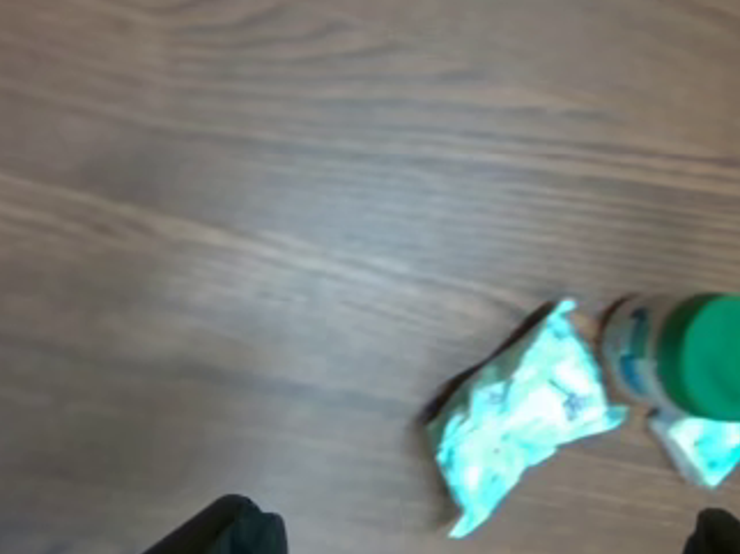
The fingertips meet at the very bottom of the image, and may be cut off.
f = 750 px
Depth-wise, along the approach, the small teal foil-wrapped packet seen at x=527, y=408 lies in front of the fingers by 257 mm.
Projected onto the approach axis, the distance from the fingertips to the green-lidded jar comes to 245 mm.
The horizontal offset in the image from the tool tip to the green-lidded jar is 109 mm to the right.
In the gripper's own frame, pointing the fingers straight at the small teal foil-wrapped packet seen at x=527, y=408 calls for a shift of 28 mm to the right and 167 mm down.
